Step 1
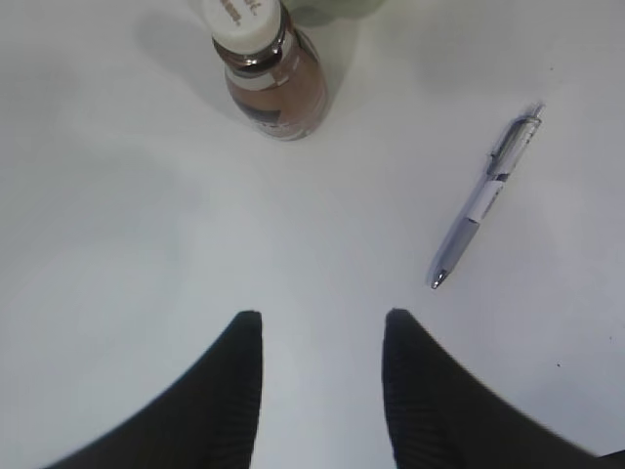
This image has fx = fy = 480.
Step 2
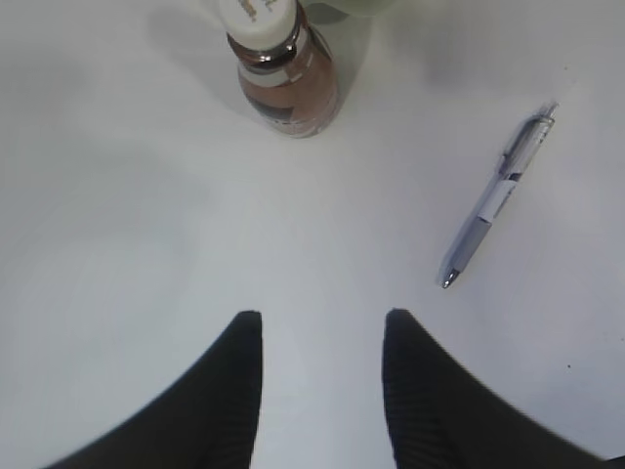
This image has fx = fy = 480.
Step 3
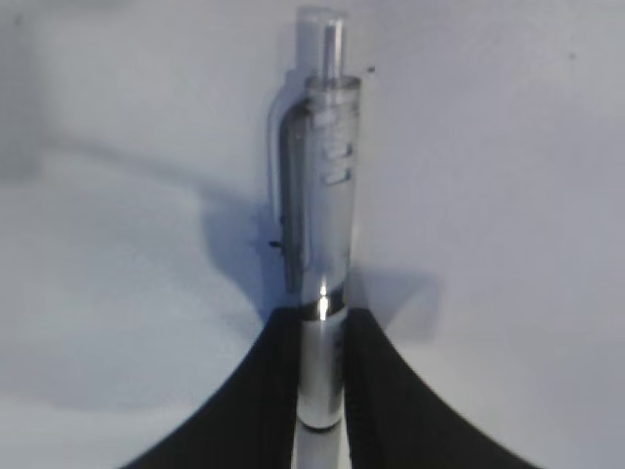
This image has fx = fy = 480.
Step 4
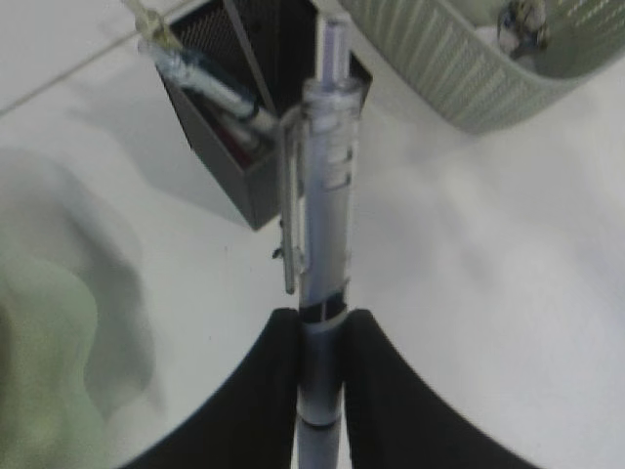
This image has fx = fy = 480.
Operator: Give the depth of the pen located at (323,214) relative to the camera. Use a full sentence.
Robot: The camera is separated from the pen located at (323,214) by 3.6 inches.
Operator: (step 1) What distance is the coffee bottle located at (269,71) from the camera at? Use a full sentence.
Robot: From where the picture was taken, the coffee bottle located at (269,71) is about 9.3 inches away.
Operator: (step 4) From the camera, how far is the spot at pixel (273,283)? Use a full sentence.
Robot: Measured from the camera, the spot at pixel (273,283) is 11.5 inches away.
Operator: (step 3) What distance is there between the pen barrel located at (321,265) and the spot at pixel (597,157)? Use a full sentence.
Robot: The direct distance between the pen barrel located at (321,265) and the spot at pixel (597,157) works out to 2.4 inches.
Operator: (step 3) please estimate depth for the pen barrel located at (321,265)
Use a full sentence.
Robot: The z-distance from the camera to the pen barrel located at (321,265) is 3.8 inches.
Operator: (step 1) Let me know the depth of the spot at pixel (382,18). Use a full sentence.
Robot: The depth of the spot at pixel (382,18) is 13.9 inches.
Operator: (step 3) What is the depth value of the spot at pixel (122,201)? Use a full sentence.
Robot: The depth of the spot at pixel (122,201) is 3.9 inches.
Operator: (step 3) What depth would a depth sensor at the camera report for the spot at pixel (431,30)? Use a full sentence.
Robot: The spot at pixel (431,30) lies at roughly 3.5 inches from the camera.
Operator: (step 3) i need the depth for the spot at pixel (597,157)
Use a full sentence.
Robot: The spot at pixel (597,157) sits 4.0 inches from the camera.
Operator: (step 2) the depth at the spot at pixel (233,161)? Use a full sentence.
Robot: Seen from the camera, the spot at pixel (233,161) lies at a depth of 14.4 inches.
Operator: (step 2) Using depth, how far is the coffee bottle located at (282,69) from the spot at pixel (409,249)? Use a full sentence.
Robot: A straight line from the coffee bottle located at (282,69) to the spot at pixel (409,249) would be 6.8 inches long.
